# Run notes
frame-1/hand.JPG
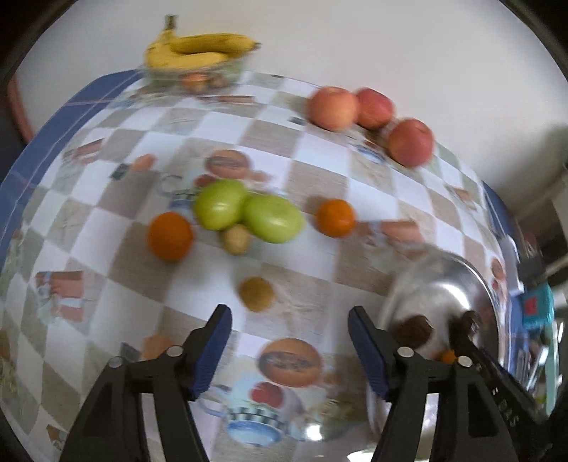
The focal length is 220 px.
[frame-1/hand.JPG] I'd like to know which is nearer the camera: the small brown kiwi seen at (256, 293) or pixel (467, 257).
small brown kiwi seen at (256, 293)

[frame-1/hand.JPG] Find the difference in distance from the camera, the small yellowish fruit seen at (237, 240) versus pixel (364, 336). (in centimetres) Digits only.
8.0

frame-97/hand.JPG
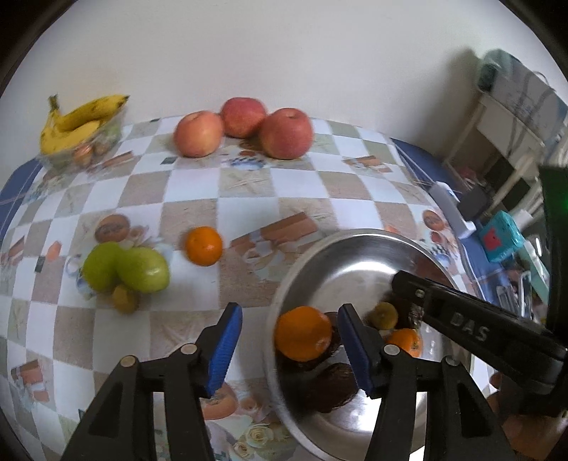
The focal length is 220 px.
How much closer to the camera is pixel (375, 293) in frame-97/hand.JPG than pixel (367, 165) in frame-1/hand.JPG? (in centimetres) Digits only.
4.0

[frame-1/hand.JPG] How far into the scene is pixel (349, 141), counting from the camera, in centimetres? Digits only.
27.6

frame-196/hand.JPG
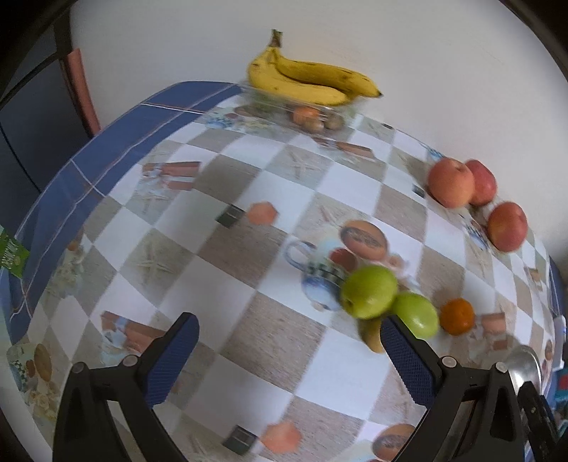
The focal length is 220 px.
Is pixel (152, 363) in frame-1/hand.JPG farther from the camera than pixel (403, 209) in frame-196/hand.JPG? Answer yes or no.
No.

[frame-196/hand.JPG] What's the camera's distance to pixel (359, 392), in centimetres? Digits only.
14.2

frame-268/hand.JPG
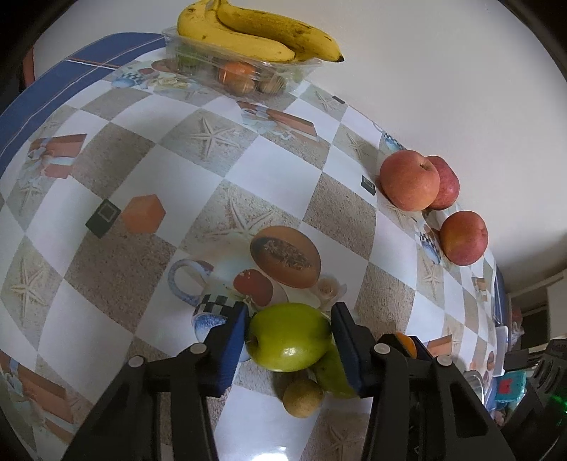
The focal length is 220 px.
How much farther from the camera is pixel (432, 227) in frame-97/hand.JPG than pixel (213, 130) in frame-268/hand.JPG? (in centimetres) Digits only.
12.1

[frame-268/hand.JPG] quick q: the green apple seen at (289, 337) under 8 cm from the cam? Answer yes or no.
No.

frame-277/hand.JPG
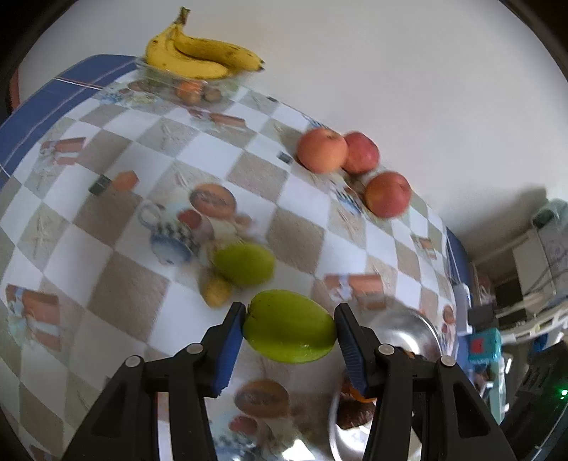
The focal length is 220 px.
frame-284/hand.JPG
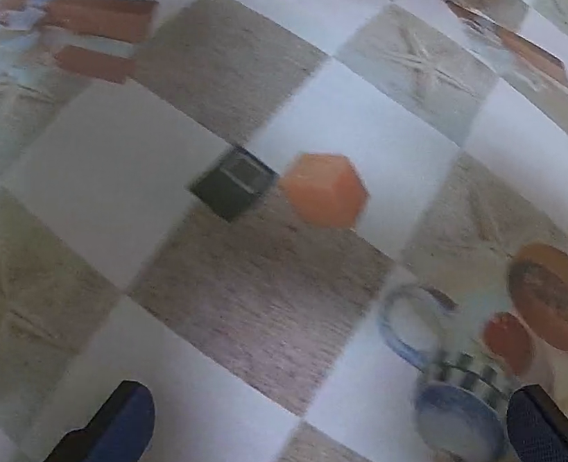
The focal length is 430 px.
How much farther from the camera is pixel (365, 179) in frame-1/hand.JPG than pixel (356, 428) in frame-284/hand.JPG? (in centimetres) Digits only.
12.1

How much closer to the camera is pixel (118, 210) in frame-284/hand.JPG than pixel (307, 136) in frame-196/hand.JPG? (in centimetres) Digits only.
15.1

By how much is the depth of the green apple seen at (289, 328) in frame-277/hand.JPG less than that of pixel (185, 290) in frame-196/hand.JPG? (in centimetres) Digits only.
7.2

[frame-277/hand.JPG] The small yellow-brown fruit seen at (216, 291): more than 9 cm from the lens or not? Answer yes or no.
Yes.

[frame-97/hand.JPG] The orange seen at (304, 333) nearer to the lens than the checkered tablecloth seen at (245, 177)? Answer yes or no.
Yes.

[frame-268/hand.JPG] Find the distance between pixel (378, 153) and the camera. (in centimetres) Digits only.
26.1

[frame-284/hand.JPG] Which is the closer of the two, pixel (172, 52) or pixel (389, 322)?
pixel (389, 322)

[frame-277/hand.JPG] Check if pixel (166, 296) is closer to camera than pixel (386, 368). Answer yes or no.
No.

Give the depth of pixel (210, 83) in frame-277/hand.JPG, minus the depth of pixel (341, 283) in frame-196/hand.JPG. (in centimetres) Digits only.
3.7

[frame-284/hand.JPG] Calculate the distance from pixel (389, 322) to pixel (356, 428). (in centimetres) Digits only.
3.7

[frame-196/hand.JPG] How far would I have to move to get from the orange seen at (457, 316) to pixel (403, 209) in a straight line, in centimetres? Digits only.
13.6

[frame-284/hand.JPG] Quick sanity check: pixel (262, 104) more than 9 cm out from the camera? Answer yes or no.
Yes.

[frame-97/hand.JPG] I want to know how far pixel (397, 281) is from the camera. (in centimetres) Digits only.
15.3

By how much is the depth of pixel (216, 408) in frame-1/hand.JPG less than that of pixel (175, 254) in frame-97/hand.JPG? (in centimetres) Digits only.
6.6

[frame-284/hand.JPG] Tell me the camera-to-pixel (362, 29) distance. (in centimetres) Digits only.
18.1

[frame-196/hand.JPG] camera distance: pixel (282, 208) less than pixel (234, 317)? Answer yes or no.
No.

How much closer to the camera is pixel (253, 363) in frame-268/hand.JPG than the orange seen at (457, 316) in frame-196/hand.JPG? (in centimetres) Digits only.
2.8

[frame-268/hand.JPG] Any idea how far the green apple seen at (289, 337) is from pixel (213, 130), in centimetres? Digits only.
17.1

